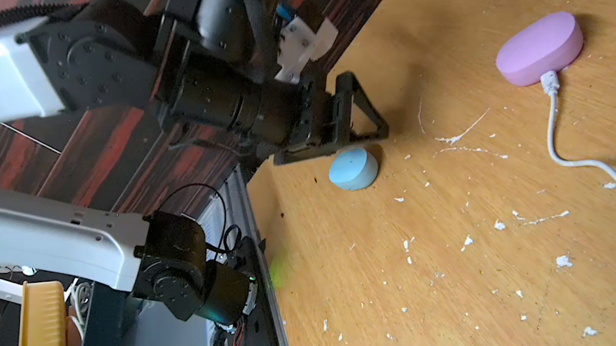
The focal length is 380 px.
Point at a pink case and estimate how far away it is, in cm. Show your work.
Location: (544, 48)
Edges: (528, 27), (550, 70)
Apparent size = √((550 − 528)² + (70 − 27)²) = 48 px
Actual size ≈ 4.0 cm
Depth = focal length × actual size ÷ apparent size = 380 × 4.0 ÷ 48 = 31.7 cm
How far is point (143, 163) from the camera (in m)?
0.705
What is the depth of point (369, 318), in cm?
33.3
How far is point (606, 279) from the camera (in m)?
0.218
